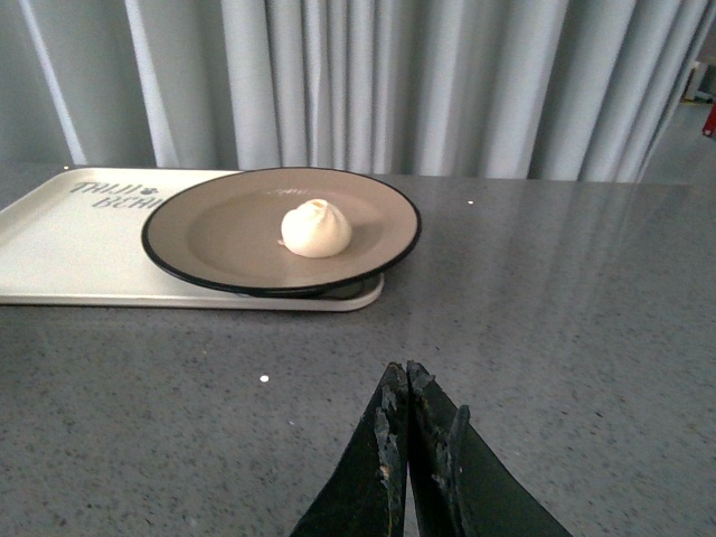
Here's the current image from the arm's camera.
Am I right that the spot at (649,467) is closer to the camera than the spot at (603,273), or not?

Yes.

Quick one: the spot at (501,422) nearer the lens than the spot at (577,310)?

Yes.

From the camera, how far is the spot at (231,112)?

0.602 metres.

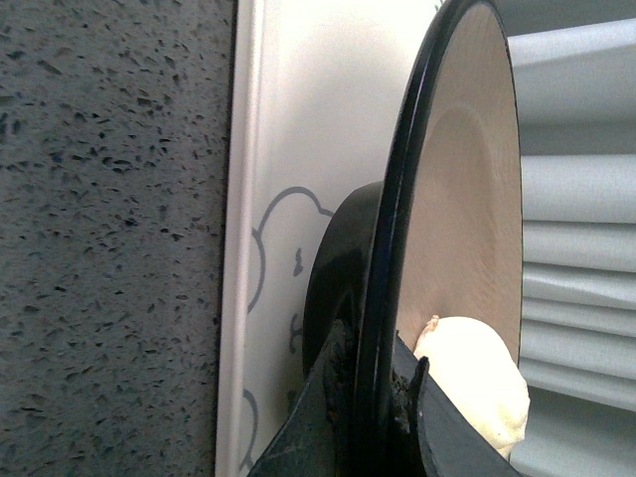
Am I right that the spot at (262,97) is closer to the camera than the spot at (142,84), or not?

No.

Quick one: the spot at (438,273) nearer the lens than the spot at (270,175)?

No.

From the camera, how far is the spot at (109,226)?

0.093 metres.

